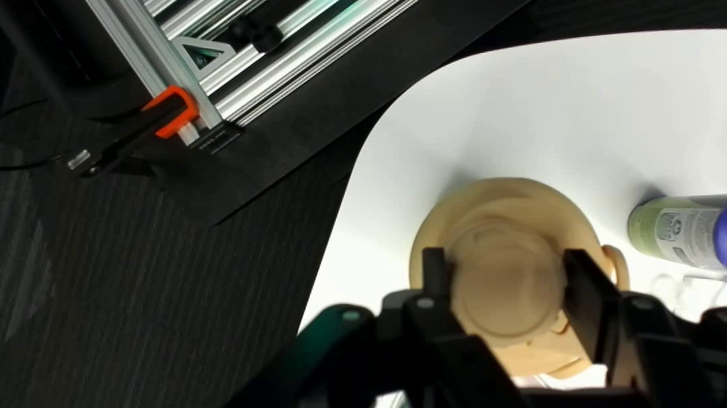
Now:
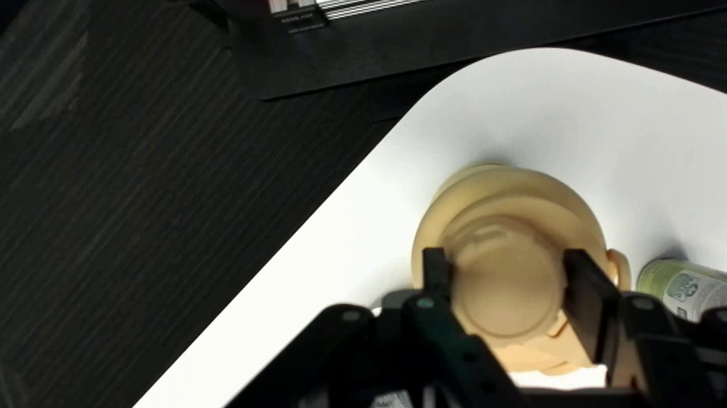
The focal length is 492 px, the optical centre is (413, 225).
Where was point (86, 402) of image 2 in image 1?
out of view
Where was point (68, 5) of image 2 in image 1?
[12, 203]
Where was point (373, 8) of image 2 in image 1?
[278, 99]
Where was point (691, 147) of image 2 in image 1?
[619, 93]
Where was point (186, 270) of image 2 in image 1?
[222, 397]
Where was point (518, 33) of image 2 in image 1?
[417, 63]
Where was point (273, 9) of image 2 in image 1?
[187, 141]
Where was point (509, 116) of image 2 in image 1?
[443, 139]
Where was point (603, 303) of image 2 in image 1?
on the gripper
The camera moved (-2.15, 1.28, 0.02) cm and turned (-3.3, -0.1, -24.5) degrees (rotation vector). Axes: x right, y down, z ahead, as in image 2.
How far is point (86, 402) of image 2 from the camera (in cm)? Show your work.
Same point in image 1: out of view, so can't triangulate
Depth ≈ 128.4 cm
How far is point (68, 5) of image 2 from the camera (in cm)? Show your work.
Same point in image 1: (12, 203)
Lens distortion: small
Without the rotation = (12, 203) rotated by (3.3, 0.1, 24.5) degrees = (60, 9)
Shift in x = 60 - 68 = -8 px, too small to triangulate
Depth ≈ 119.1 cm
